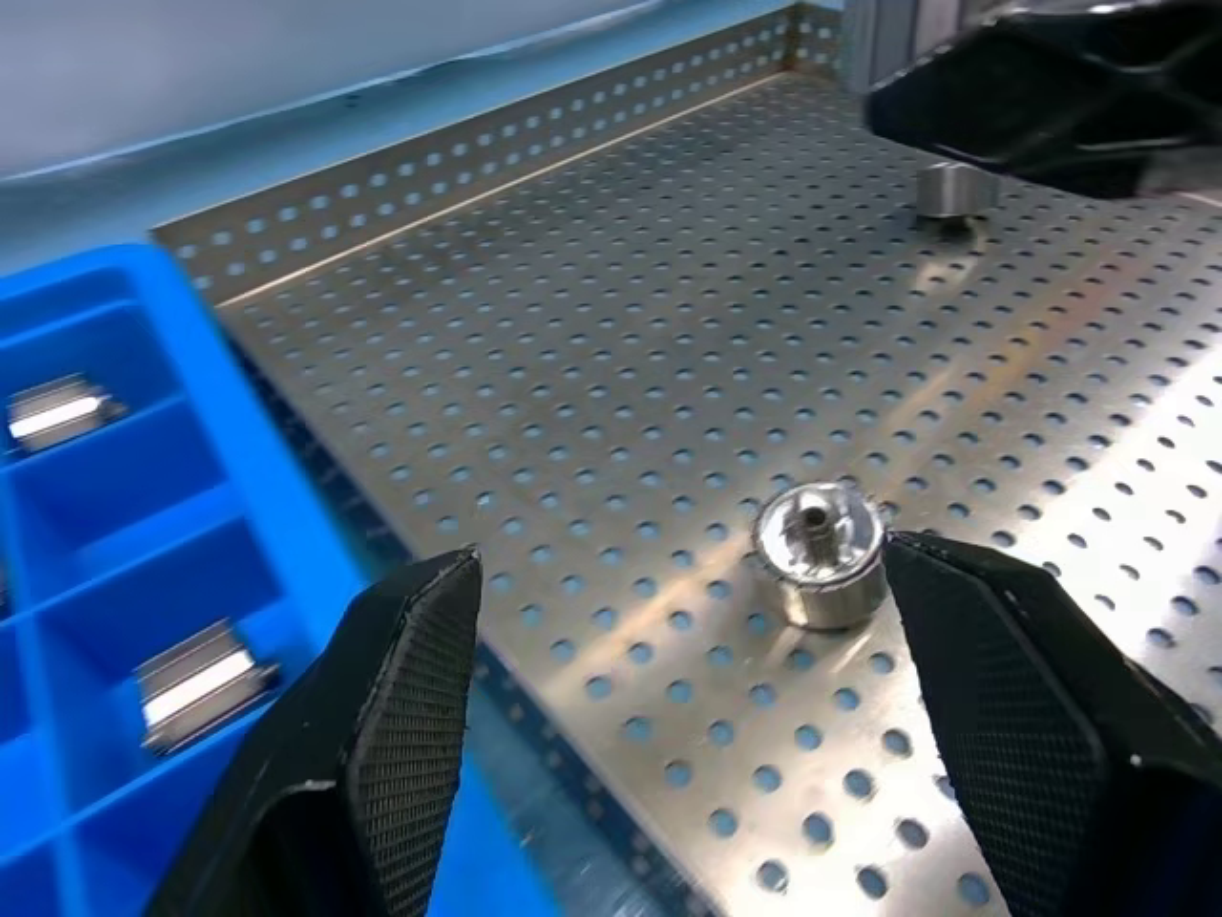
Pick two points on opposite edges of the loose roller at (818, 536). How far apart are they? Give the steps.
Physical span ~ 4.1 cm
Opposite edges: (817, 484), (822, 631)
Span in pixels = sqrt((822 - 817)**2 + (631 - 484)**2) = 147 px
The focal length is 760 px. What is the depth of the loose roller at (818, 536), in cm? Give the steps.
Depth = focal length * physical span / span in pixels = 760 * 4.1 / 147 = 21.2 cm
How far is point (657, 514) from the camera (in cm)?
24.2
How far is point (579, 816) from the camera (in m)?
0.178
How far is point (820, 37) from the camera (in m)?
0.472
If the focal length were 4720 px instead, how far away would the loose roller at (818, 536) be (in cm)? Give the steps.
Depth = focal length * physical span / span in pixels = 4720 * 4.1 / 147 = 131.6 cm
